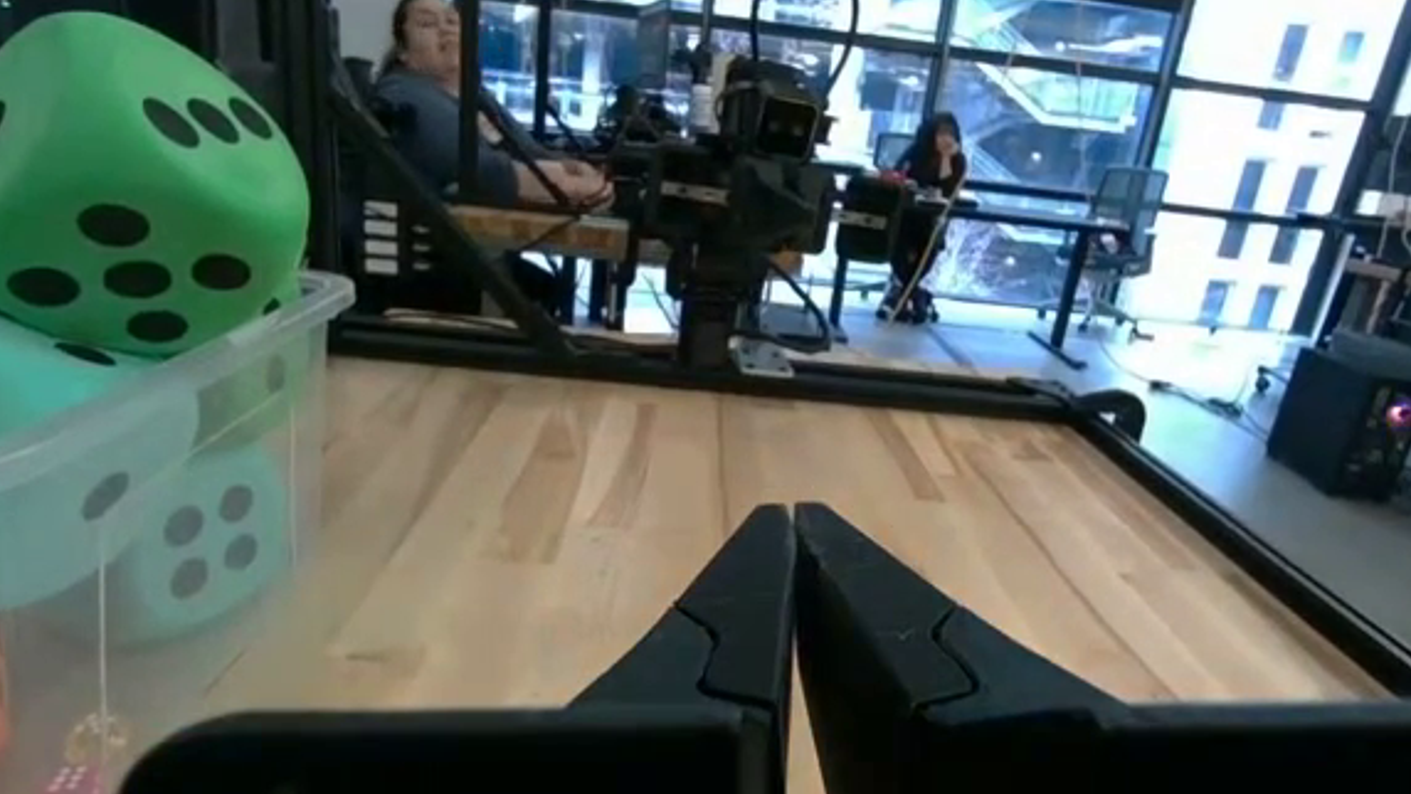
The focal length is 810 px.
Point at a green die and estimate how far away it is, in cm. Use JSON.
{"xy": [129, 215], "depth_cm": 23.4}
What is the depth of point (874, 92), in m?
4.723
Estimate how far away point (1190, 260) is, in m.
4.832
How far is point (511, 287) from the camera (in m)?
0.741
